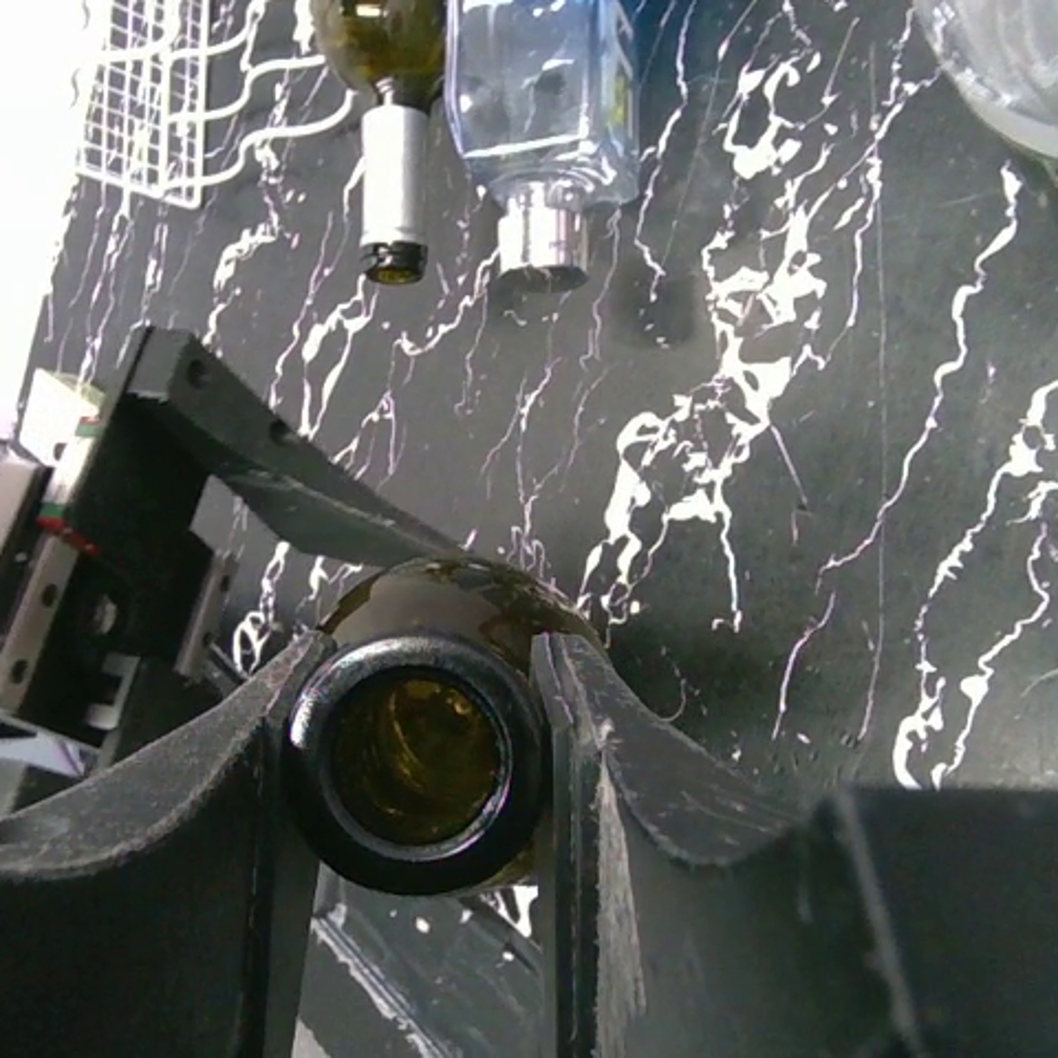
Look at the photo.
[INFO] the silver cap @ (543, 230) breadth: 31 mm.
[INFO] the silver cap @ (543, 230) depth: 343 mm.
[INFO] the dark bottle @ (419, 759) distance to camera: 121 mm.
[INFO] greater camera distance (the wine bottle @ (400, 76), the blue bottle @ (543, 54)): The wine bottle.
